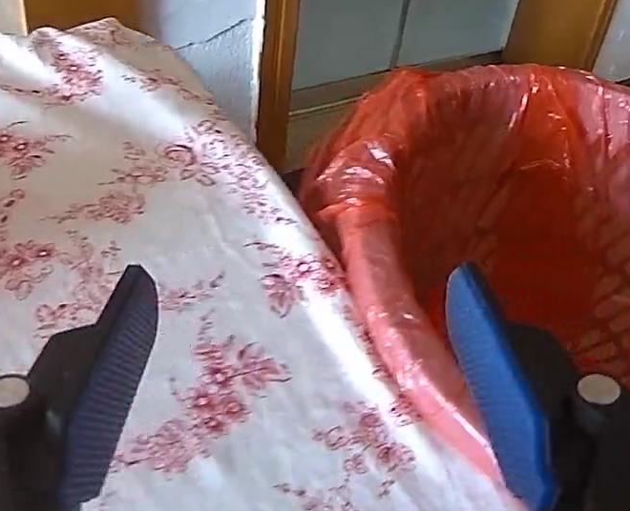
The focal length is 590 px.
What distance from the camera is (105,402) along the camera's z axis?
84 millimetres

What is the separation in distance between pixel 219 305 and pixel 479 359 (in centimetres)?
13.7

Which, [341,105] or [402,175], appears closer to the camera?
[402,175]

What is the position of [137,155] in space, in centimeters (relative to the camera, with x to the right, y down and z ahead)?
(-8.4, -4.6, 26.7)

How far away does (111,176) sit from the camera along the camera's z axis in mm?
257

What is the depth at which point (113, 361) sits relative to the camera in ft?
0.291

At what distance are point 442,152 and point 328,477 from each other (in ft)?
0.635

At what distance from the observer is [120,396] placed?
0.089 meters

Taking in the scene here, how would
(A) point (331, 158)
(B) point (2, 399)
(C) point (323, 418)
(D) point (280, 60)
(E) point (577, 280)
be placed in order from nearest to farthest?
(B) point (2, 399) → (C) point (323, 418) → (A) point (331, 158) → (E) point (577, 280) → (D) point (280, 60)

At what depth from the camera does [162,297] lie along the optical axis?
218mm

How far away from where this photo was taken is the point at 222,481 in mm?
174

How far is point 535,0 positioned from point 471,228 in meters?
1.395

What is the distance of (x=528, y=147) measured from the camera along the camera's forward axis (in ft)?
1.162

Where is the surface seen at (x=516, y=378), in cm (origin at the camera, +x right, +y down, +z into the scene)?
(3.0, 1.9, 8.3)

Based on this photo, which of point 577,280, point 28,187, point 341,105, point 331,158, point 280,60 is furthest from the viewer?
point 341,105

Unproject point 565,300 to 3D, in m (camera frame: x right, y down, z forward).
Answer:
(0.196, 0.042, 0.435)

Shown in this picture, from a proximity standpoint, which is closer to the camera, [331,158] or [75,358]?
[75,358]

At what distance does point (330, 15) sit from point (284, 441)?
1.277m

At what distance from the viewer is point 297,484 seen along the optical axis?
177 millimetres

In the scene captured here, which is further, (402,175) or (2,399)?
(402,175)

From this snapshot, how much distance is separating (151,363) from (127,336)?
10.8 cm

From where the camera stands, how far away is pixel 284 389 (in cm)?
20.0
